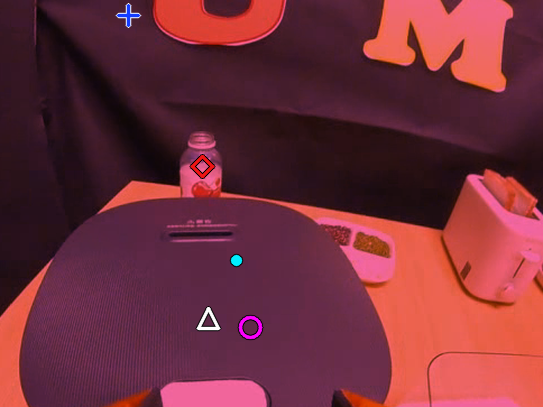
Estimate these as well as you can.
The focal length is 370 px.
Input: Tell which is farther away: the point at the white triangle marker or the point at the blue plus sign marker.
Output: point at the blue plus sign marker
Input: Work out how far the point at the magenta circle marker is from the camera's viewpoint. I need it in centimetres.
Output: 18.3
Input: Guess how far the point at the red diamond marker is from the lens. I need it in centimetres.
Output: 49.2
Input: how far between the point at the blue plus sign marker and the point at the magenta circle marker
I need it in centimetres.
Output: 76.7
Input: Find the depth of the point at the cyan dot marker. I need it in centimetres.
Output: 23.4
